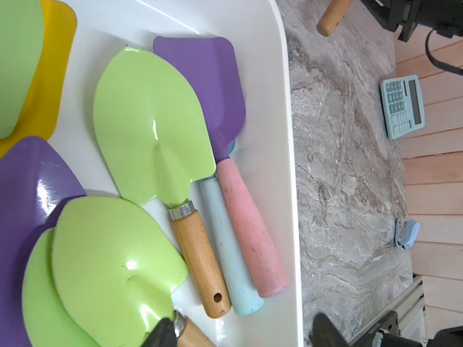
The wooden handle near (x=199, y=255) is to the right of the end effector, true?
a: Yes
b: No

b: No

Estimate the camera's range to the wooden handle near (x=199, y=255).
a: 425mm
b: 199mm
c: 44mm
d: 94mm

b: 199mm

Is the purple blade near (x=22, y=194) sitting left or right of the fingertips?
a: left
b: right

a: left

remaining end effector advance to the purple blade near (x=22, y=194)?
a: 54mm
b: 29mm

a: 54mm

